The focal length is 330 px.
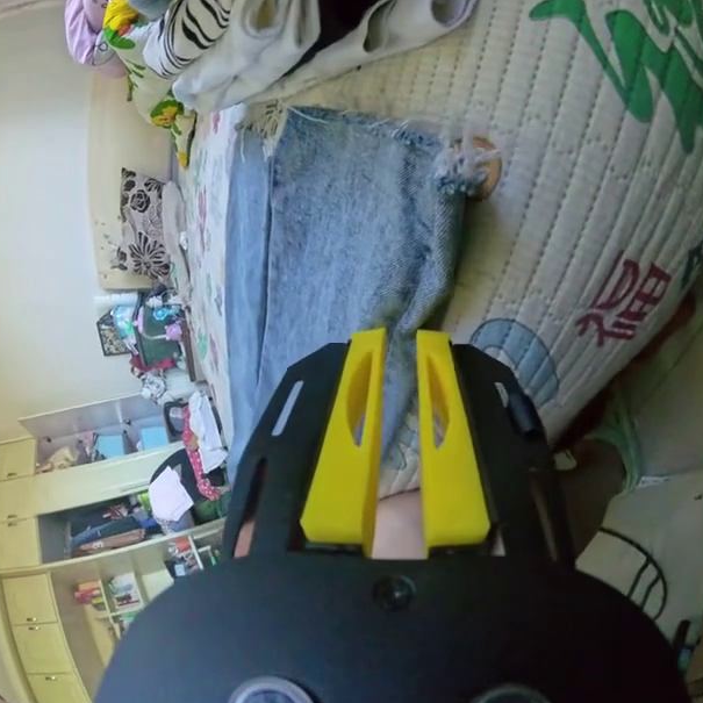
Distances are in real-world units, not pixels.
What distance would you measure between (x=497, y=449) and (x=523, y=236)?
9.2 centimetres

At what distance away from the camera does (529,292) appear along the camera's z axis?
0.127 metres

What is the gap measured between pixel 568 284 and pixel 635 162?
0.060 m

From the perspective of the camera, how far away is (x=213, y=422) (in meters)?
1.638

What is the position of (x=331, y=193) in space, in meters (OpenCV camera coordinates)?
(-0.015, -0.100, 0.194)

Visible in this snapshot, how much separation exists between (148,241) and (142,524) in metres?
2.026

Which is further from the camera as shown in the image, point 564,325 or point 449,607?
point 564,325

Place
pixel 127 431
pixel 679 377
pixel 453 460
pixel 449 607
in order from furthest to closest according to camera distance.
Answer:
pixel 127 431, pixel 679 377, pixel 453 460, pixel 449 607

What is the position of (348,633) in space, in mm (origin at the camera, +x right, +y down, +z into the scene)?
(-2, 44, 40)

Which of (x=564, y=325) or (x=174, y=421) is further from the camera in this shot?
(x=174, y=421)

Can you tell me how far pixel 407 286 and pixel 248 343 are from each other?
336 millimetres

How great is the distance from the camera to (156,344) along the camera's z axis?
75.70 inches

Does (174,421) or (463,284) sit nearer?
(463,284)

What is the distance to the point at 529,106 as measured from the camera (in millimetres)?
92

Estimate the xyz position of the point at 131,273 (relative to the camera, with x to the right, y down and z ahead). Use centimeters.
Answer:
(-139.1, -46.5, 179.0)

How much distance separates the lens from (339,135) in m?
0.169

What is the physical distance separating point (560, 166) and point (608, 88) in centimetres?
3.8

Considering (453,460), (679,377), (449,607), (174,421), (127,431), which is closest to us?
(449,607)

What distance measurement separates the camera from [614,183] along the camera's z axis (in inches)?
3.48

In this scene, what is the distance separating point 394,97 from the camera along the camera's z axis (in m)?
0.138

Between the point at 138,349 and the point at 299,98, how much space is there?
84.95 inches

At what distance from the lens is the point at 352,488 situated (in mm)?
68

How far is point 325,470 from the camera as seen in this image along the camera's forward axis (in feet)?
0.237
